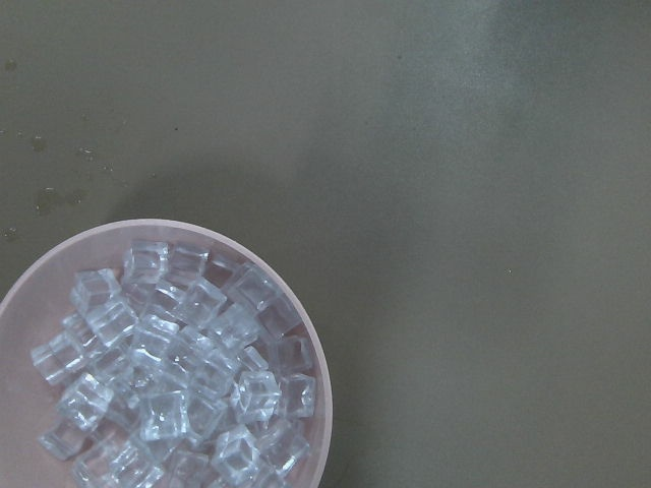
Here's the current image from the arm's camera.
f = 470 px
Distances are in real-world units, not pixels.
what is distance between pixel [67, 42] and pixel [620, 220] 433 millimetres.
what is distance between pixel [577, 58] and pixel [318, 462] 317 millimetres.
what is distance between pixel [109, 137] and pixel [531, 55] 319 millimetres.
